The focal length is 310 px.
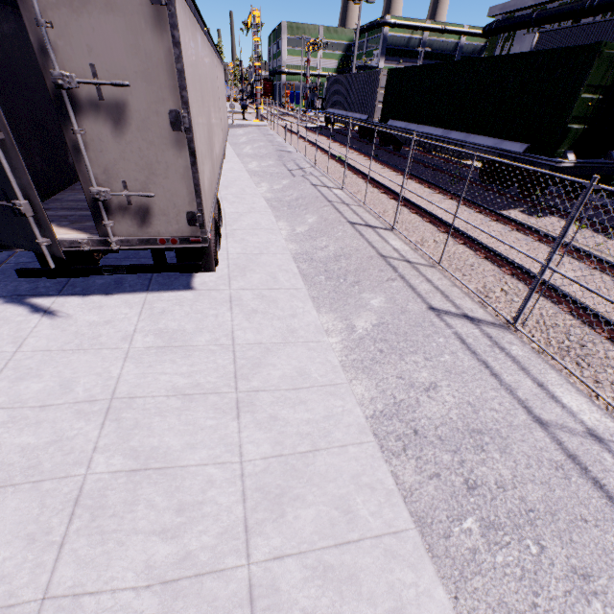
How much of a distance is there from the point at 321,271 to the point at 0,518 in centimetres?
561

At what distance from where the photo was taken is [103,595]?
193 cm

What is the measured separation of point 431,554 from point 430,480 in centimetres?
57

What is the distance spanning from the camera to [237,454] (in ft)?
8.95

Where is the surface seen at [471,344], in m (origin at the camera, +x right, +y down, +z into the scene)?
(2.34, 0.54, 4.37)

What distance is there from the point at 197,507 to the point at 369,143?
23183 millimetres

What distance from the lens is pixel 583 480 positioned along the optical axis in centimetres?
285

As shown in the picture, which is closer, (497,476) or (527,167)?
(497,476)

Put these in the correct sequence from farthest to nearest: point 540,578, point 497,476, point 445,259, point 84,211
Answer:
1. point 445,259
2. point 84,211
3. point 497,476
4. point 540,578

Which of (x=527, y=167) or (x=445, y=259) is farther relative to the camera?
(x=445, y=259)

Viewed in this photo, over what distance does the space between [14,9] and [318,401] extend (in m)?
7.26

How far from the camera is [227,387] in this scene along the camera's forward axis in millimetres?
3340

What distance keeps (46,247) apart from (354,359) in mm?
3925

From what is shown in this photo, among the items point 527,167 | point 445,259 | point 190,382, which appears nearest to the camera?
point 190,382

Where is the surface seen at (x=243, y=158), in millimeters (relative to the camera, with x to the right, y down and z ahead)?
(-3559, -8268, 17125)

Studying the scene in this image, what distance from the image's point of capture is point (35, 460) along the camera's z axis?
2594 mm

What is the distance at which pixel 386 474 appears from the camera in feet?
8.68

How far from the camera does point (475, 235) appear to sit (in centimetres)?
758

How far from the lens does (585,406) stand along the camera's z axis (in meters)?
3.57

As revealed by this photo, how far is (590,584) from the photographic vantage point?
222 cm

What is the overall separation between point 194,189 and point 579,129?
1115 centimetres

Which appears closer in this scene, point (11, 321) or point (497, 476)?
point (497, 476)

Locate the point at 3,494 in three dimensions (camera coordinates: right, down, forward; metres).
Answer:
(-2.34, 1.45, 2.37)
